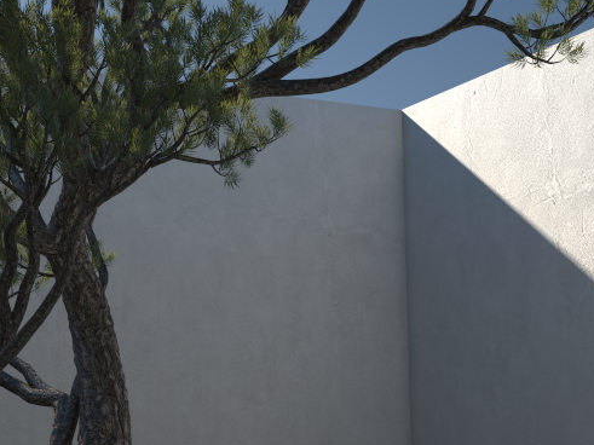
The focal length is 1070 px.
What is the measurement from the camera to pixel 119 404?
8.92 ft

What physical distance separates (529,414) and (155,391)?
2.04 m

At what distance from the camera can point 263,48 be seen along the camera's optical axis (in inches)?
84.1

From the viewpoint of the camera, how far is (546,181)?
19.4 feet

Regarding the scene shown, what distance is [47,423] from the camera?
5546 millimetres

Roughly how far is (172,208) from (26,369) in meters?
3.16

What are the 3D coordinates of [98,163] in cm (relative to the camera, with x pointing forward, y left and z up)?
(314, 58, 17)

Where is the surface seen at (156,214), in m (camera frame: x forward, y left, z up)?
(6.07, 0.80, 0.05)

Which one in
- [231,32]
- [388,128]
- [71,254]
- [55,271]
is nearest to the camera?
[231,32]

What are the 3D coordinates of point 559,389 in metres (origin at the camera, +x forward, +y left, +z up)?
(5.68, -1.37, -0.88)

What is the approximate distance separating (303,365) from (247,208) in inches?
39.3

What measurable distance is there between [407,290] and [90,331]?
4.29 metres

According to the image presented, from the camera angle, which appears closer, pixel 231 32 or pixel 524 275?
pixel 231 32

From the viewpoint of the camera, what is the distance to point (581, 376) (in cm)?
556

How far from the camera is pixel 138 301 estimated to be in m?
5.93

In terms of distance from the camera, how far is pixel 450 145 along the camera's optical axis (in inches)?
260

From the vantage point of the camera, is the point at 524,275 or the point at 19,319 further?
the point at 524,275

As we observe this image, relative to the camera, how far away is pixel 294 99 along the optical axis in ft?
21.9

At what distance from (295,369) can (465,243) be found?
4.06 ft

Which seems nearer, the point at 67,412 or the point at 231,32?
the point at 231,32

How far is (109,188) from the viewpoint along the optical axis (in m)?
2.14

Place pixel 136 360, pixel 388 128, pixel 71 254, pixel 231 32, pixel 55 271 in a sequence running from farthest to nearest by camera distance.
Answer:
pixel 388 128 > pixel 136 360 > pixel 55 271 > pixel 71 254 > pixel 231 32

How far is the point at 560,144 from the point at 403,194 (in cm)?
136
